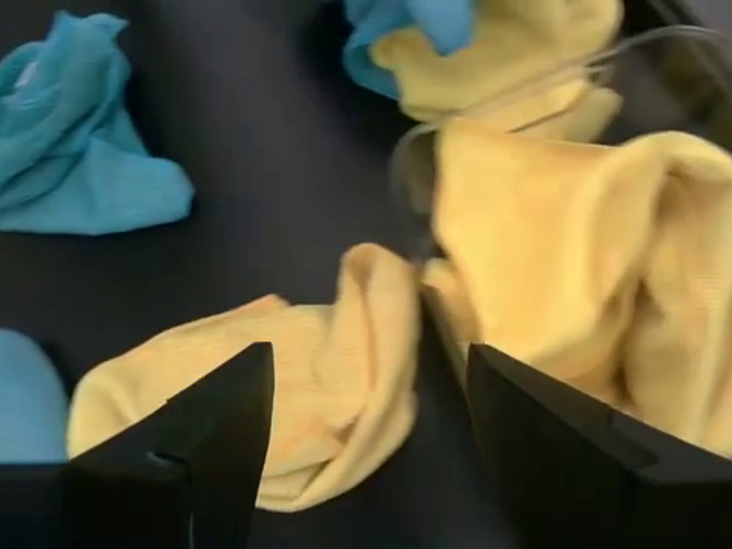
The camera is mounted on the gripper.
**Depth to the spot at <20, 154>, please.**
approx. 299 millimetres

**What depth would a depth sensor at the camera report for the spot at <234, 279>?**
approx. 312 millimetres

**Checking: how far is the spot at <507, 363> from my camera right now?**
approx. 95 millimetres

